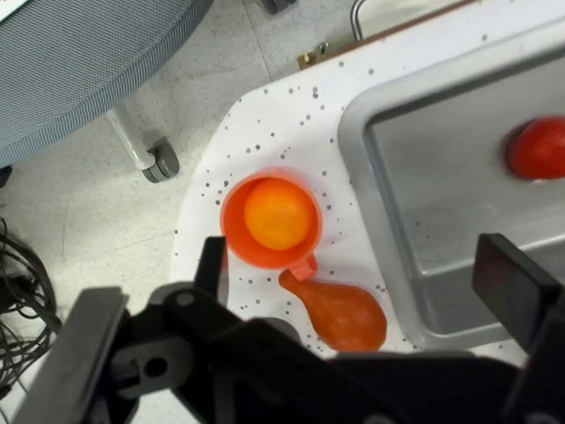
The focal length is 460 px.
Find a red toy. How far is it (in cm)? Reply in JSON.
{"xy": [550, 146], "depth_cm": 28.6}
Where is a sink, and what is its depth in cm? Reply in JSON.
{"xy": [438, 187], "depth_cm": 33.0}
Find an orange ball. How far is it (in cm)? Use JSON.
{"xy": [280, 214], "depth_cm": 25.9}
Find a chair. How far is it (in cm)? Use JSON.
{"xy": [83, 50], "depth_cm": 38.1}
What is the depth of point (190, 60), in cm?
81.5
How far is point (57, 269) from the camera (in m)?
1.011
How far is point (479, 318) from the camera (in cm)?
31.0
